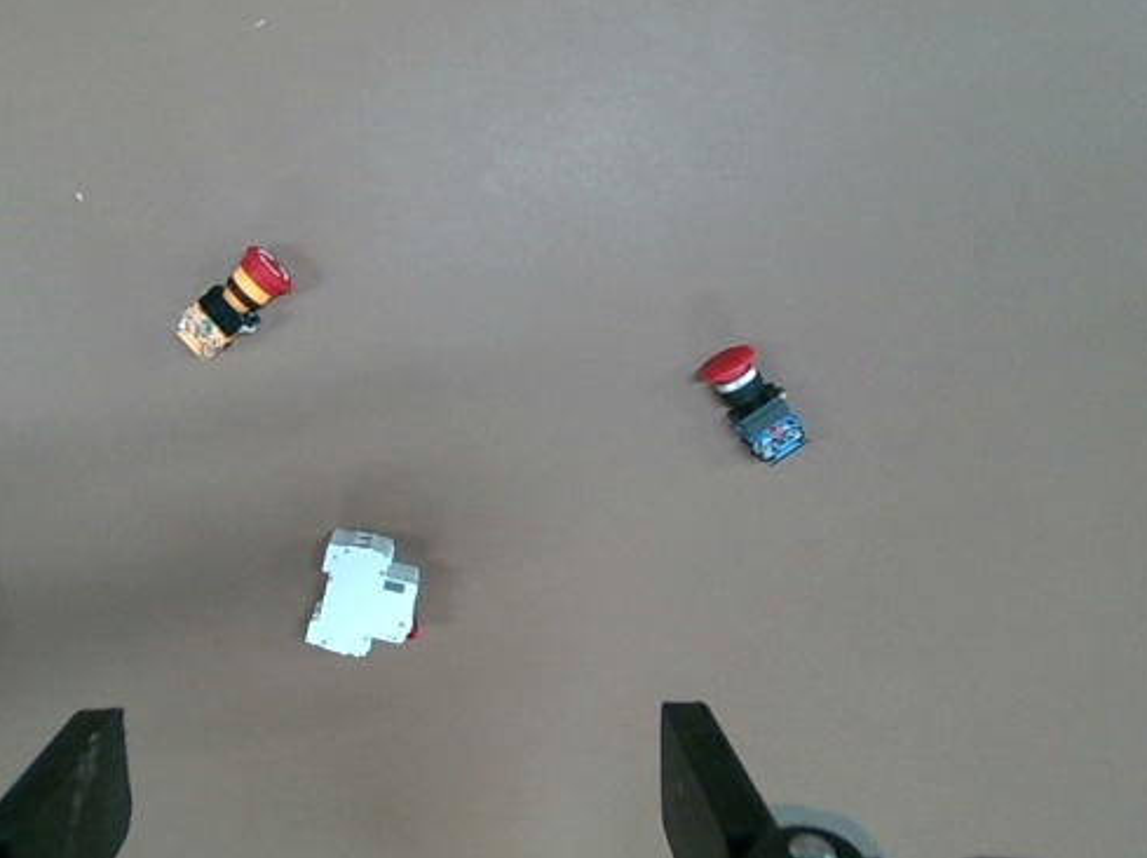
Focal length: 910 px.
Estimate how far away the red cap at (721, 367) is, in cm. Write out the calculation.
Real size: about 3.8 cm
Edge pixels: (697, 376), (753, 357)
Size in pixels = sqrt((753 - 697)^2 + (376 - 357)^2) = 59 px
Distance = focal length * real size / size in pixels = 910 * 3.8 / 59 = 58.6 cm
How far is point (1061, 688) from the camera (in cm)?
66.6
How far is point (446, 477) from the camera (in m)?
0.640
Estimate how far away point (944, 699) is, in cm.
66.7
